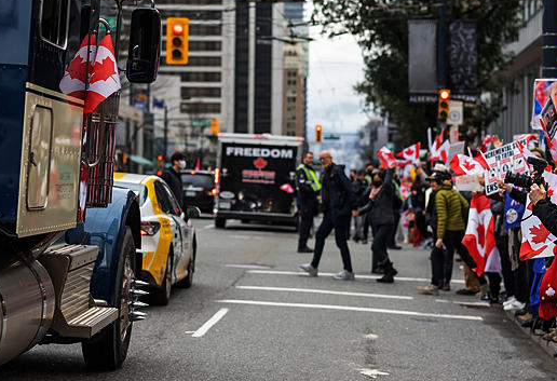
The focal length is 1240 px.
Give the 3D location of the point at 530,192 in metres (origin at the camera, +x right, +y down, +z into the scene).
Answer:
(1.57, 0.01, 7.80)

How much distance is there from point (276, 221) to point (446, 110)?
6547 mm

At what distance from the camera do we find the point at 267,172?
3544 centimetres

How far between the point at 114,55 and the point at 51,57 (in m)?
1.33

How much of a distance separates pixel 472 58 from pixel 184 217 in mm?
18015

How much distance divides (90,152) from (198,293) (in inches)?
338

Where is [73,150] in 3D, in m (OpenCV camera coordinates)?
(-1.24, -0.24, 7.44)

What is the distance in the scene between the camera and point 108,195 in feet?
28.9

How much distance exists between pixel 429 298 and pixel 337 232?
3.34 metres

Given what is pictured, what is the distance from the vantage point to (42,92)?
21.6 ft

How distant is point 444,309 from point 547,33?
3.79 metres

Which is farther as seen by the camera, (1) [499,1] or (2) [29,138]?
(1) [499,1]

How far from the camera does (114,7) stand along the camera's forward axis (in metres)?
8.86

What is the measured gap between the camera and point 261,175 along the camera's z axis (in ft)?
116

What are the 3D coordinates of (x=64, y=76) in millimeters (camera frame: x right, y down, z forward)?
(-1245, -664, 7121)

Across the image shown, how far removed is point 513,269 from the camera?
635 inches

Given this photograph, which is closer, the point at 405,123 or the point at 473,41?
the point at 473,41

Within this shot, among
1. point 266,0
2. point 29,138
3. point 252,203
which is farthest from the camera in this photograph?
point 252,203

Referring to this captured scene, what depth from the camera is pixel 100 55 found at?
7.83 meters

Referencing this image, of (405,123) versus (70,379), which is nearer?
(70,379)

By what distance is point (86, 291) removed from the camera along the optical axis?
858 centimetres

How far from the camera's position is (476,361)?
38.4 feet

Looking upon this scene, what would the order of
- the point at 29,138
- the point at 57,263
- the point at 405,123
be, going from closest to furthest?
the point at 29,138 < the point at 57,263 < the point at 405,123
